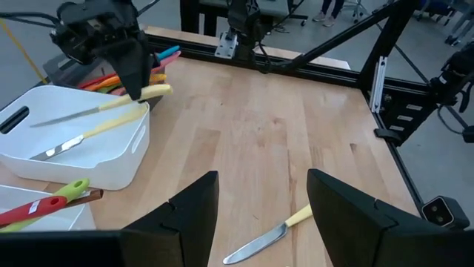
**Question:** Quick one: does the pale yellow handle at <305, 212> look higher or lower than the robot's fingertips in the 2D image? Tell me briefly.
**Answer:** The pale yellow handle at <305, 212> is lower in the 2D image.

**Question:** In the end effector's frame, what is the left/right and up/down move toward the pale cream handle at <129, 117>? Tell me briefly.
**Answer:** Shift 18.7 cm left and 4.8 cm down.

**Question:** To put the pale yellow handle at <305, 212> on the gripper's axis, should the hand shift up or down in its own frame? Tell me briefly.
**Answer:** Move down.

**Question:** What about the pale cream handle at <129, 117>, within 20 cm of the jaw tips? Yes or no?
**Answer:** no

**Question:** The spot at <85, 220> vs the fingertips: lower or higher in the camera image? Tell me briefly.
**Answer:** The spot at <85, 220> is lower in the camera image.

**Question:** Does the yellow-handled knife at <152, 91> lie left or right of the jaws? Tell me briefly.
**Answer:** My answer: left.

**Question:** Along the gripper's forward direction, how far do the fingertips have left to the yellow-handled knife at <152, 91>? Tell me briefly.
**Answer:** 24.6 cm more.

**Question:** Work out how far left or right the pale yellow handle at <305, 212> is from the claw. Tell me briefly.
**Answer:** It comes to 9.2 cm right.

